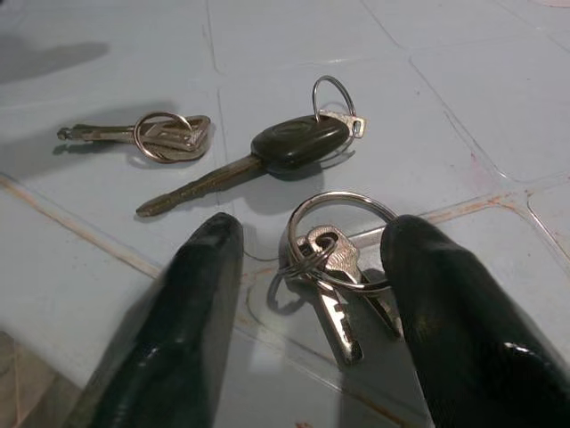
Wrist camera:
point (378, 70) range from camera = 198 millimeters.
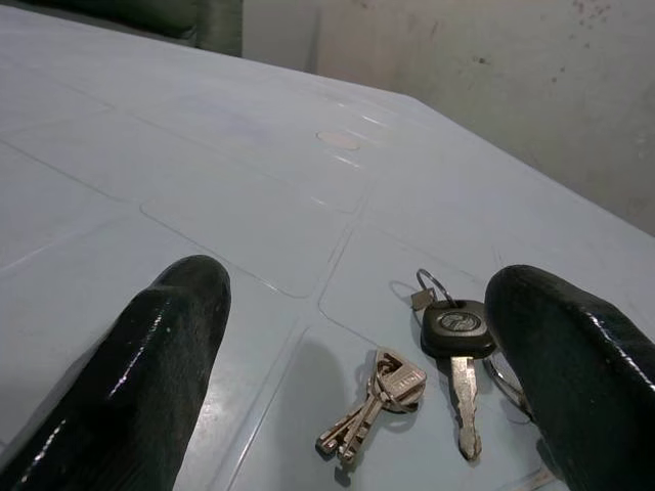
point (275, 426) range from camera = 131 millimeters.
